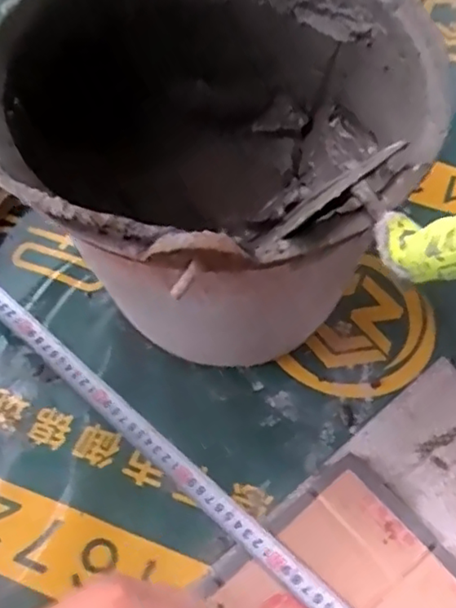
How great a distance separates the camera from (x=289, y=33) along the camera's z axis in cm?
52.8

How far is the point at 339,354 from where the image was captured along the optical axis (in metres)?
0.589

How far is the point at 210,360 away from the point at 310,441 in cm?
11.5

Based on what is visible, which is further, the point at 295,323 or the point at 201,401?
the point at 201,401

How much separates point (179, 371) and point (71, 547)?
17.3cm

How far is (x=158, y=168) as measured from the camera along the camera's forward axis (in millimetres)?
562

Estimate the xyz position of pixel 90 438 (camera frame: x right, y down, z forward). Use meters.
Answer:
(-0.120, 0.118, 0.549)

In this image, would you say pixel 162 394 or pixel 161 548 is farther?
pixel 162 394

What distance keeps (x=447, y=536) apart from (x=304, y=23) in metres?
0.433

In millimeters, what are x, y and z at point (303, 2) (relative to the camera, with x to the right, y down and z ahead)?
(61, -245, 513)

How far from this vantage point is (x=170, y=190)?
0.584 metres

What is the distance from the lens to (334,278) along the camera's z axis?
17.40 inches

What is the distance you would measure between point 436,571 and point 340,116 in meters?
0.382

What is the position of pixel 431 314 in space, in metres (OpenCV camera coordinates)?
(0.198, 0.010, 0.595)

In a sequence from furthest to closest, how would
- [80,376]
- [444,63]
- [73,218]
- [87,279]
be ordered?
[87,279] > [80,376] > [444,63] > [73,218]

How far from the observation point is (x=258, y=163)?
1.861 ft

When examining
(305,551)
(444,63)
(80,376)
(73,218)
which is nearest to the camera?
(73,218)

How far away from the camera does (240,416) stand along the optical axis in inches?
21.92

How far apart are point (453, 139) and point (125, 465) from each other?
1.705 feet

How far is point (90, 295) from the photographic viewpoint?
62.8cm

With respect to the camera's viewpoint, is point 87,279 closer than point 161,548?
No

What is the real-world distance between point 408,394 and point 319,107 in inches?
10.67

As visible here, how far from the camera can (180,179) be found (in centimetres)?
58.2
